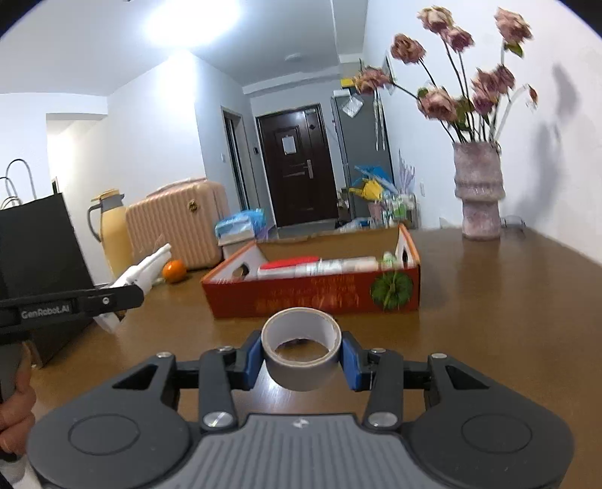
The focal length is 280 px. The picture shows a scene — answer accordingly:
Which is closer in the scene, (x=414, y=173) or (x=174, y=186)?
(x=174, y=186)

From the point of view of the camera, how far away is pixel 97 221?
2.982 meters

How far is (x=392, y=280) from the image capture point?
349 mm

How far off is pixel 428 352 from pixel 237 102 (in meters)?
4.680

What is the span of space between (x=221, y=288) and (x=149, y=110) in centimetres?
333.3

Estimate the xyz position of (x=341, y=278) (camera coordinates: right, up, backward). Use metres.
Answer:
(0.050, -0.008, -0.364)

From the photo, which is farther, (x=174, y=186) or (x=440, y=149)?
(x=440, y=149)

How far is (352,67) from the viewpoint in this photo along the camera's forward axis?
3.033 metres

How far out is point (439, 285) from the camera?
0.417 meters

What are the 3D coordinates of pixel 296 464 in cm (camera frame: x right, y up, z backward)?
(-0.1, -3.5, -4.3)

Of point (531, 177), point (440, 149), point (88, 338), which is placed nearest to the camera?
point (88, 338)

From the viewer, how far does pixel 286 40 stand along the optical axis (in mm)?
2616

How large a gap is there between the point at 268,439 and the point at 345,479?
0.061 feet

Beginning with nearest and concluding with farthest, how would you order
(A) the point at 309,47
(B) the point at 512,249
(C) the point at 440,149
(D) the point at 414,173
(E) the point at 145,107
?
(B) the point at 512,249 < (C) the point at 440,149 < (D) the point at 414,173 < (E) the point at 145,107 < (A) the point at 309,47

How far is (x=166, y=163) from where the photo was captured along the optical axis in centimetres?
274.9

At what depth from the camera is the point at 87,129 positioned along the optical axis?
2676 millimetres

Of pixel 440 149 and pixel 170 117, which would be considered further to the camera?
pixel 170 117

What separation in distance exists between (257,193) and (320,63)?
2.434m

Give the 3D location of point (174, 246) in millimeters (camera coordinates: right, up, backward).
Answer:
(-358, 73, -721)

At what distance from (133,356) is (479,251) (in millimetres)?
689

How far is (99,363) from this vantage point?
1.177 ft

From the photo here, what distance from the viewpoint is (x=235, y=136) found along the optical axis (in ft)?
12.715

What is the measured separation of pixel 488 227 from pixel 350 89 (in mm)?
2932
